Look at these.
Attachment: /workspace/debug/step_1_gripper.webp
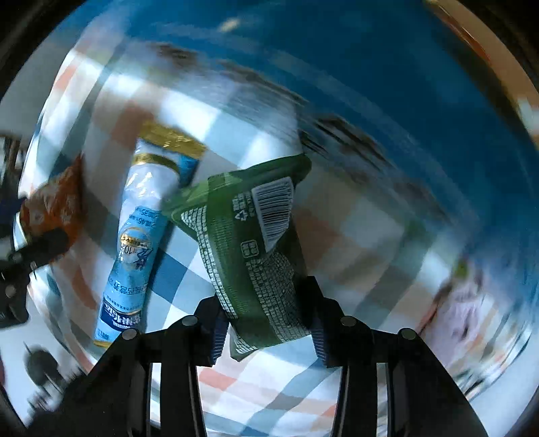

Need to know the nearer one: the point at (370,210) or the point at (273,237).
the point at (273,237)

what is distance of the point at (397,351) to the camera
5.6 centimetres

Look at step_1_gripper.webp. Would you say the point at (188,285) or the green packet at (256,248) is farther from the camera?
the point at (188,285)

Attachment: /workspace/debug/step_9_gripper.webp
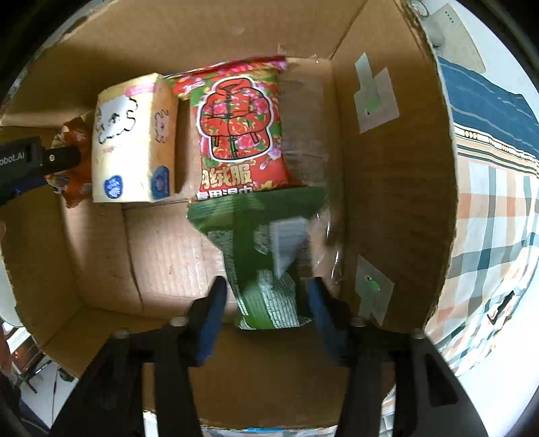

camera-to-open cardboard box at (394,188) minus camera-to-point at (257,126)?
-2.6 centimetres

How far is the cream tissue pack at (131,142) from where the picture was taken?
10.7 centimetres

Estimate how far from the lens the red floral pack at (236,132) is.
11.7 centimetres

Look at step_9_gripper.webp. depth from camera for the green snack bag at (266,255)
10.9 centimetres

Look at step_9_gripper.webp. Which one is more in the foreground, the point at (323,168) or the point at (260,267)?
the point at (260,267)

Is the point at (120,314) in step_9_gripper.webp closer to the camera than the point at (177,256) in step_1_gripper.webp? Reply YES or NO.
NO

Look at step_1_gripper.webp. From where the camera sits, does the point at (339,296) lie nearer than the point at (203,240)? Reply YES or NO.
NO

